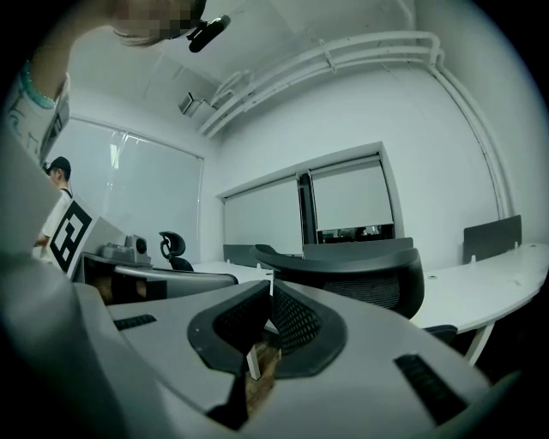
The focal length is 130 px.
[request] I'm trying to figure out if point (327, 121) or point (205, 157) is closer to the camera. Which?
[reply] point (327, 121)
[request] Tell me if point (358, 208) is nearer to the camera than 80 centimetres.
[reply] no
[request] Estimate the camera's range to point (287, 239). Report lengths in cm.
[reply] 131.7
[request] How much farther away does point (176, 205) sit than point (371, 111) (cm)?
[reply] 64.9
